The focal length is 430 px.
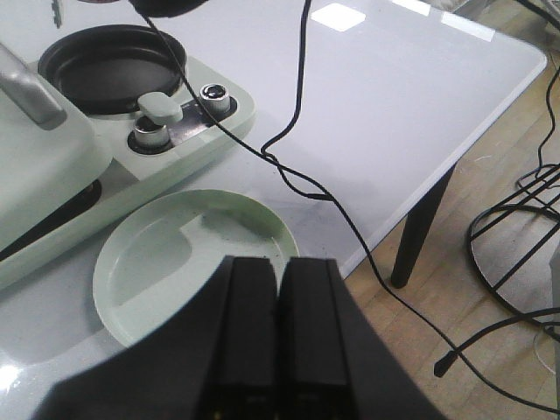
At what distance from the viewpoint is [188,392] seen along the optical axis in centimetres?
6.5

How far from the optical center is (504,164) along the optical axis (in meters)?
1.701

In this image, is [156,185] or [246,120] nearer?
[156,185]

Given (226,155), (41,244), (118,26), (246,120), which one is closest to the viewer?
(41,244)

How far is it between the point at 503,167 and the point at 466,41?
1.102 meters

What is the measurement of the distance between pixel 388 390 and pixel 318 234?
1.251ft

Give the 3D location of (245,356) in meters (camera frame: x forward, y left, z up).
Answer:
(0.078, 0.006, -0.030)

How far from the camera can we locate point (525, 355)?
3.859 feet

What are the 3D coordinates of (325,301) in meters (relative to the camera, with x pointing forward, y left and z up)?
(0.093, -0.010, -0.024)

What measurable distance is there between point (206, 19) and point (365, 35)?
10.86 inches

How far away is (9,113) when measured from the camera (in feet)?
1.190

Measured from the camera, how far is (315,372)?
0.242 ft

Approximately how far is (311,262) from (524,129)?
204.5cm

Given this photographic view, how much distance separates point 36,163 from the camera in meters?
0.335

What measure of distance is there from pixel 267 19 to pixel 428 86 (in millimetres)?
308

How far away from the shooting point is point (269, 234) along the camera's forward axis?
0.439 meters

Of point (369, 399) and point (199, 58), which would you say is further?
point (199, 58)

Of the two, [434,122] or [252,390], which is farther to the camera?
[434,122]

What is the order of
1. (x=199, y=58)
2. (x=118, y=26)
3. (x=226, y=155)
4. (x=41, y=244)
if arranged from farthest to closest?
1. (x=199, y=58)
2. (x=118, y=26)
3. (x=226, y=155)
4. (x=41, y=244)

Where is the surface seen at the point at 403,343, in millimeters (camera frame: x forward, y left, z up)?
(1177, -335, -417)

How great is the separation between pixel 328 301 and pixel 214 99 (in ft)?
1.330

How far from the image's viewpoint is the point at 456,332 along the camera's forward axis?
121.3cm

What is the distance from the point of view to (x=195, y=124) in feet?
1.538
